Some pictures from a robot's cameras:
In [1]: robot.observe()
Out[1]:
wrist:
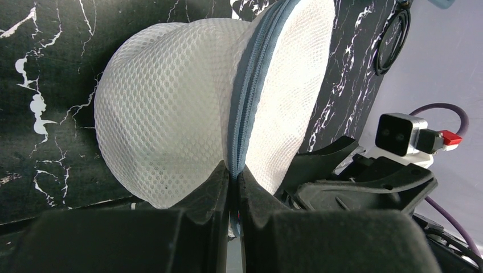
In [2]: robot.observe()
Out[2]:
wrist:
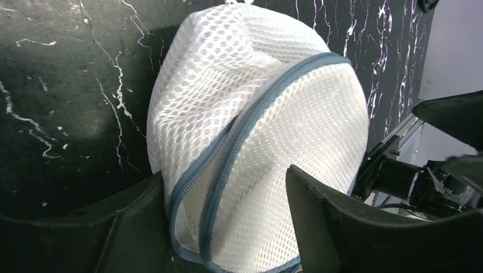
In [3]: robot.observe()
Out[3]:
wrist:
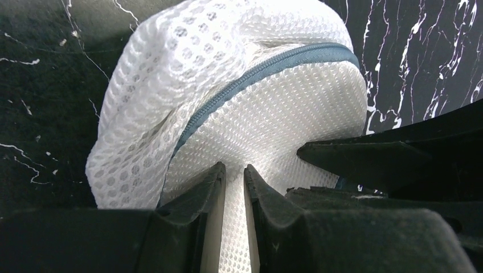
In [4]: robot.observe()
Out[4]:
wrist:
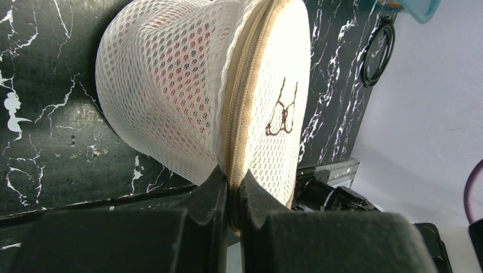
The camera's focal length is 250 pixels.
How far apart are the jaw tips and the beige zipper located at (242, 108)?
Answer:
48 millimetres.
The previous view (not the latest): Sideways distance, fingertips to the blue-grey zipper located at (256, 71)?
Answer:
Right: 10 millimetres.
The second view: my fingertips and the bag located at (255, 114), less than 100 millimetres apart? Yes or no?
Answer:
Yes.
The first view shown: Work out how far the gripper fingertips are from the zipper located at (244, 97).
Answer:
54 millimetres.
